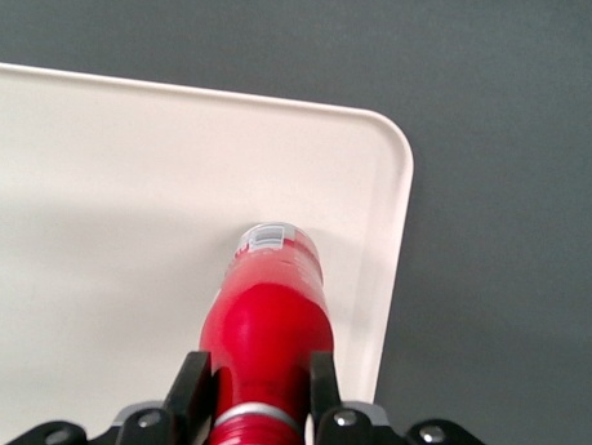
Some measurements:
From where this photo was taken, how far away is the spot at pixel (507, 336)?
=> 34 centimetres or so.
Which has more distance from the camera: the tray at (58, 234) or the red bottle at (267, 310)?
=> The tray, by depth.
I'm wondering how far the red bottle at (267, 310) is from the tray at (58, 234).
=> Best guess: 20 centimetres.
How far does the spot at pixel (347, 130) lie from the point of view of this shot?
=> It's about 31 centimetres away.
